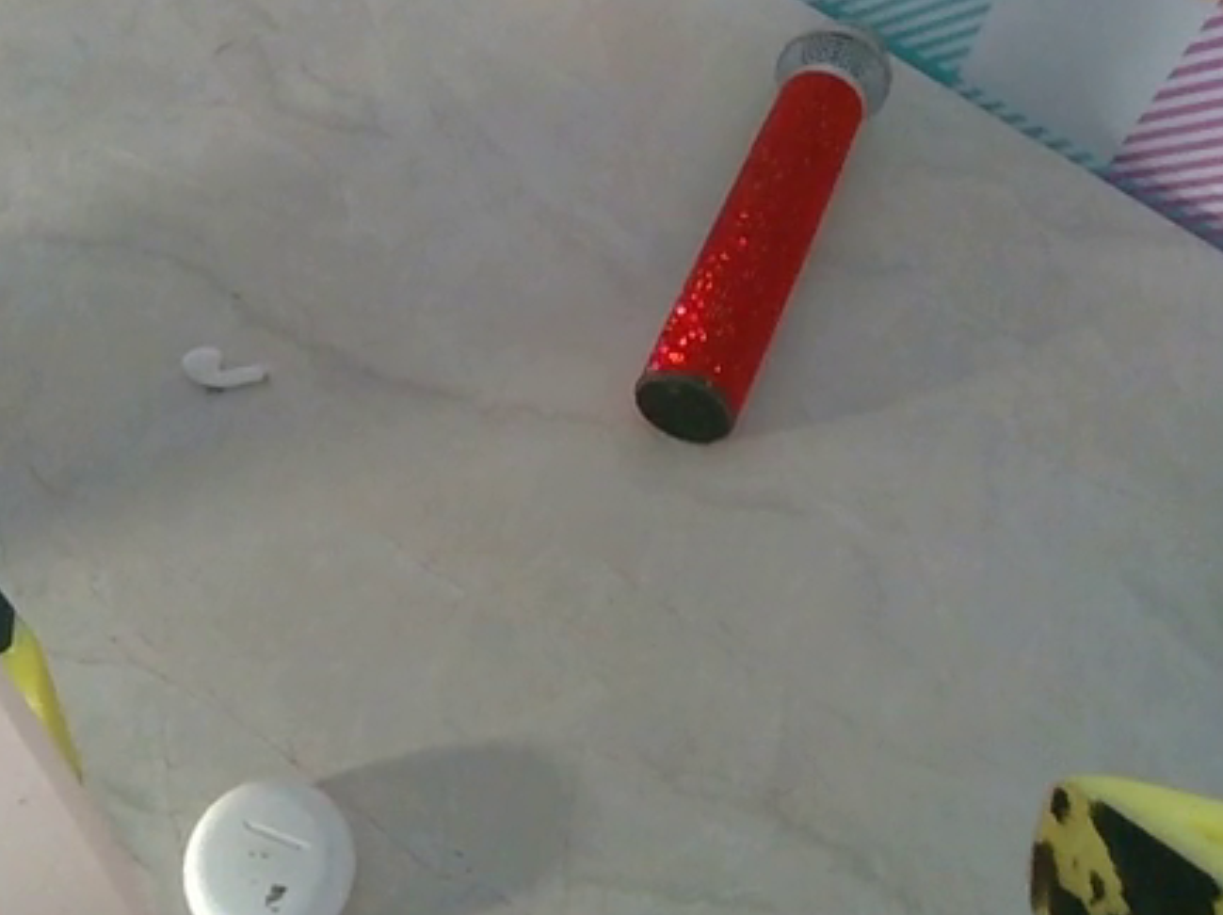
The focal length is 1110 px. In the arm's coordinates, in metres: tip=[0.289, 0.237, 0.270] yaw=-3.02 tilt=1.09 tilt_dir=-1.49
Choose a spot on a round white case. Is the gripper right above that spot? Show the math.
Round white case: pixel (269, 865)
Going straight down, the gripper lands: below the image
Error right in the image ≈ -0.044 m
Error up in the image ≈ 0.059 m
Image right, in the arm's axes = (cos(yaw), sin(yaw)) = (cos(-3.02), sin(-3.02)) = (-0.993, -0.121)
Image up, in the arm's axes = (-sin(yaw), cos(yaw)) = (0.121, -0.993)
Move = error right × image right + error up × image up = -0.044 × (-0.993, -0.121) + 0.059 × (0.121, -0.993) = (0.051, -0.053) m
New position = tip + move = (0.289, 0.237) + (0.051, -0.053) = (0.340, 0.184) m
Distance to move = √(0.051² + (-0.053)²) = 0.074 m
Lined up (within 0.02 m)? 0.074 ≥ 0.02, so no
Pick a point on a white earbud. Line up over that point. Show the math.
White earbud: pixel (216, 374)
Going straight down, the gripper lands: below the image
Error right in the image ≈ -0.085 m
Error up in the image ≈ 0.246 m
Image right, in the arm's axes = (cos(yaw), sin(yaw)) = (cos(-3.02), sin(-3.02)) = (-0.993, -0.121)
Image up, in the arm's axes = (-sin(yaw), cos(yaw)) = (0.121, -0.993)
Move = error right × image right + error up × image up = -0.085 × (-0.993, -0.121) + 0.246 × (0.121, -0.993) = (0.114, -0.234) m
New position = tip + move = (0.289, 0.237) + (0.114, -0.234) = (0.403, 0.003) m
Distance to move = √(0.114² + (-0.234)²) = 0.260 m
Already lined up (within 0.02 m)? 0.260 ≥ 0.02, so no
